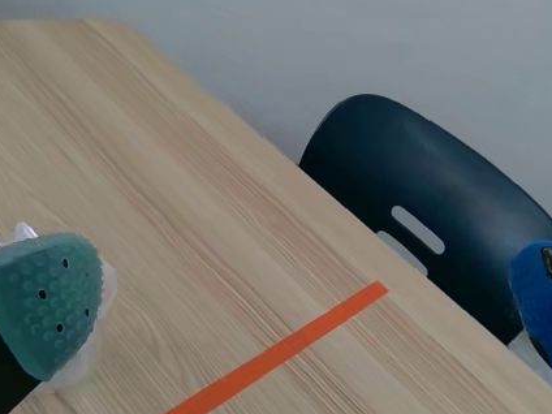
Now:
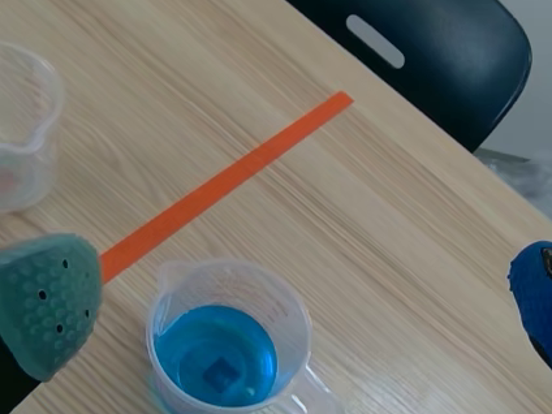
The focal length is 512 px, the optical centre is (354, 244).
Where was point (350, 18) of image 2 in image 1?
[395, 209]
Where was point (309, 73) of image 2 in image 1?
[347, 263]
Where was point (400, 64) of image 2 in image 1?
[441, 250]
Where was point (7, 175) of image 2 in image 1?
hidden
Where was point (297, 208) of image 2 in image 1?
[321, 399]
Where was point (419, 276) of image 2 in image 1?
out of view
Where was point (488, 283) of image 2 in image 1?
out of view
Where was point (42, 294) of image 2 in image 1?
on the gripper
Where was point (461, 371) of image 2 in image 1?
out of view
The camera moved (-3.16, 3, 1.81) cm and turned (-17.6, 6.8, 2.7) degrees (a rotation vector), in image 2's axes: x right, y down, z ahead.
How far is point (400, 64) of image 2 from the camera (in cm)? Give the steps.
In image 1: (441, 250)
Lens distortion: small
Without the rotation = (441, 250) rotated by (17.6, -6.8, -2.7) degrees = (378, 86)
Shift in x = 378 - 400 = -22 px
Pixels from centre = 378 - 354 = 24 px
Depth = (focal length × move right - pixels from centre × move ahead) / shift = (512 × (-3.16) - 24 × 1.81) / (-22) = (-1617.92 - 43.44) / (-22) = -1661.36 / (-22) = 75.5 cm
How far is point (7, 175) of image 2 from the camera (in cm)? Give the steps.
In image 1: hidden, so can't triangulate
Depth by eye ≈ 31.2 cm
